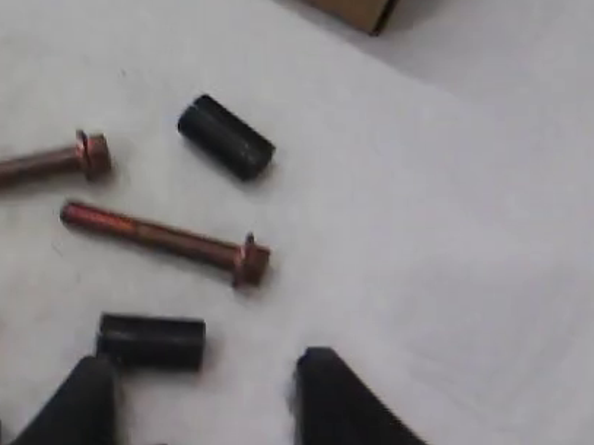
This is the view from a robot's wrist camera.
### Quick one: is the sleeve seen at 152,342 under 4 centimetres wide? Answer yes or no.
yes

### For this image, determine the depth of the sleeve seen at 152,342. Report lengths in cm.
approx. 21.8 centimetres

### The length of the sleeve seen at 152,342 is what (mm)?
approx. 33 millimetres

